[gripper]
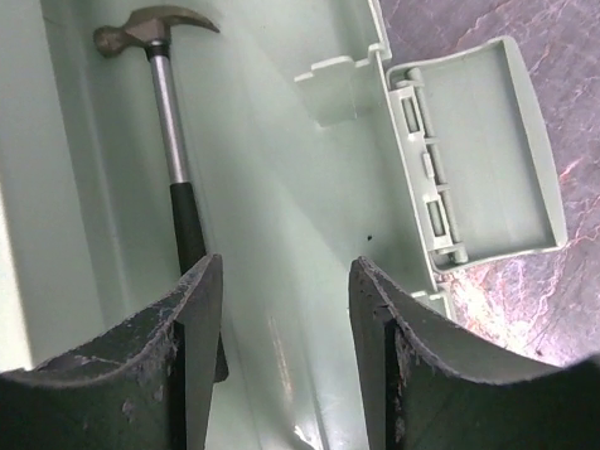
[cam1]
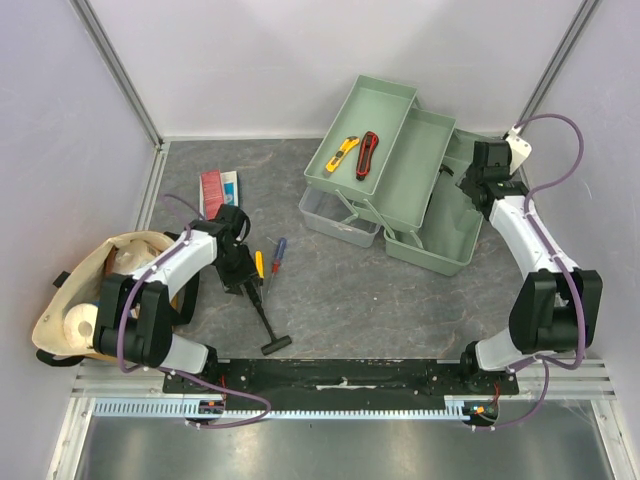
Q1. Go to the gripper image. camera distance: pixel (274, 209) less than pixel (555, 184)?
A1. No.

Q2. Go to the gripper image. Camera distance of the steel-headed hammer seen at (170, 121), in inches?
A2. Approx. 12.8 inches.

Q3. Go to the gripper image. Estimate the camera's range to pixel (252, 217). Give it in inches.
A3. Approx. 12.6 inches.

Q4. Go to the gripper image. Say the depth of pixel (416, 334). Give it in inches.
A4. Approx. 3.5 inches.

